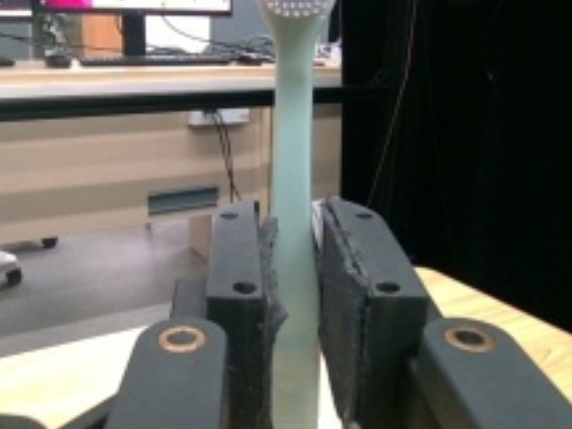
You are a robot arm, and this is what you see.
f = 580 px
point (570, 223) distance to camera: 1.29 m
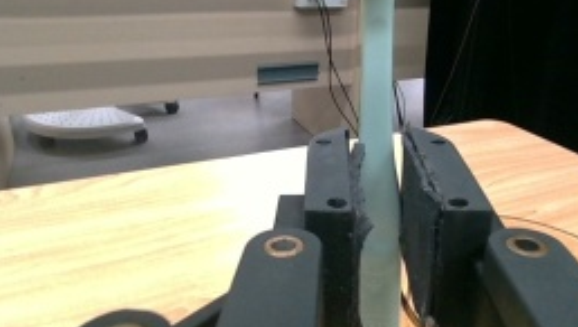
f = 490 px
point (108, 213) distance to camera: 0.36 m
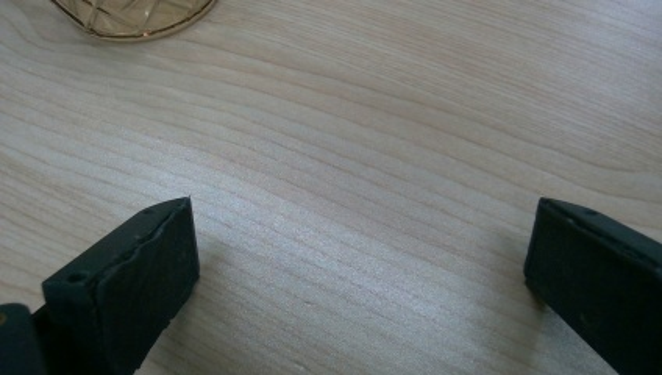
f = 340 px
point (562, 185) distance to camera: 0.11 m
